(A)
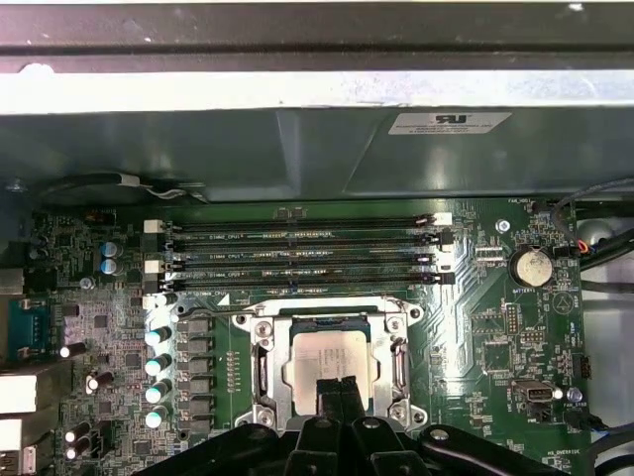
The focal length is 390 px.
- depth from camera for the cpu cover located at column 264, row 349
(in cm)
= 20.7
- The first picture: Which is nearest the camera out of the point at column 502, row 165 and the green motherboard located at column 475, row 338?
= point at column 502, row 165
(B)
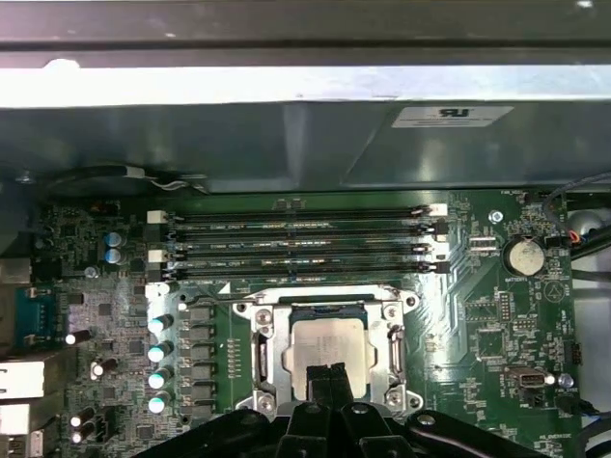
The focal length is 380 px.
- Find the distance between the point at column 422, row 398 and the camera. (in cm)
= 21.1
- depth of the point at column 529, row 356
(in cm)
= 21.5
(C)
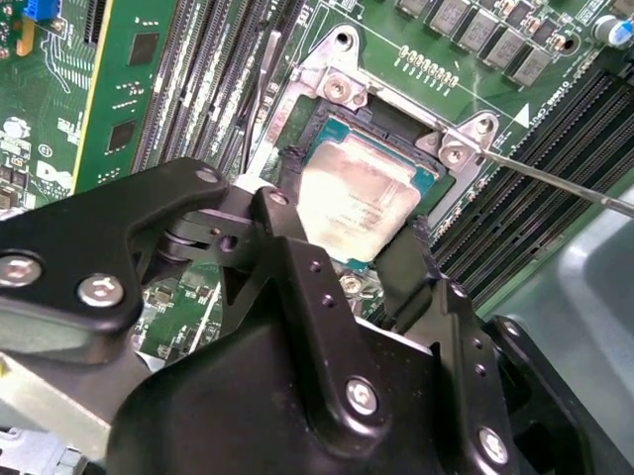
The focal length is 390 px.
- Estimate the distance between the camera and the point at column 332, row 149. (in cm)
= 13.3
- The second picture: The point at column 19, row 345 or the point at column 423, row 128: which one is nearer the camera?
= point at column 423, row 128
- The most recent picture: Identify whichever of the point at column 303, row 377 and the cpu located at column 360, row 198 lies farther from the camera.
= cpu located at column 360, row 198
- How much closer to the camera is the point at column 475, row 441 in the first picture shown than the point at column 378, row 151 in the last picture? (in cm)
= 3.1
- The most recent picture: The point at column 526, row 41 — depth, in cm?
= 11.8
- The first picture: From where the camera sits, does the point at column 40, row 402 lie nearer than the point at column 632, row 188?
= Yes
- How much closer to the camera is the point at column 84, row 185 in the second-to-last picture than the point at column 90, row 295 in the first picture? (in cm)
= 2.8
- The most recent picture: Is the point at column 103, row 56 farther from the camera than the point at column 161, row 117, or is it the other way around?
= point at column 161, row 117
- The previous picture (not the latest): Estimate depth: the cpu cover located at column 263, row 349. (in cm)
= 20.5
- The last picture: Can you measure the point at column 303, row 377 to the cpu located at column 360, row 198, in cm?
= 8.4
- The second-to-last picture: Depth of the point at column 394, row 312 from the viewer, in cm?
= 20.8
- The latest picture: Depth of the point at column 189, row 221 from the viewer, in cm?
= 9.8
